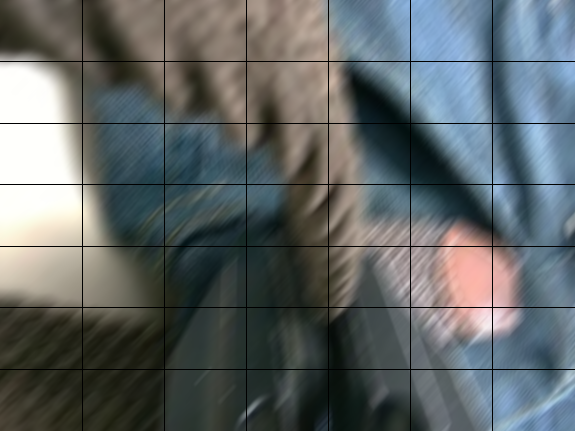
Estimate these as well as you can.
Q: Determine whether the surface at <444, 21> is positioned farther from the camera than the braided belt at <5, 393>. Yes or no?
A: Yes
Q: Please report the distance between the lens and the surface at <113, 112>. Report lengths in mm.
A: 98
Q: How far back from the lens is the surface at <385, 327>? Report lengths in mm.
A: 65
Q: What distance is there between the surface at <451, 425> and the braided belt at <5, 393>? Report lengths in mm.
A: 66
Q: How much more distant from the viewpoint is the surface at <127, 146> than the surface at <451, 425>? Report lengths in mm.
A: 42
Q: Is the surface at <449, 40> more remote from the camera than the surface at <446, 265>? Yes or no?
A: Yes
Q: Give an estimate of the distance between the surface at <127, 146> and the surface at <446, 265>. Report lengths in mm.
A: 82
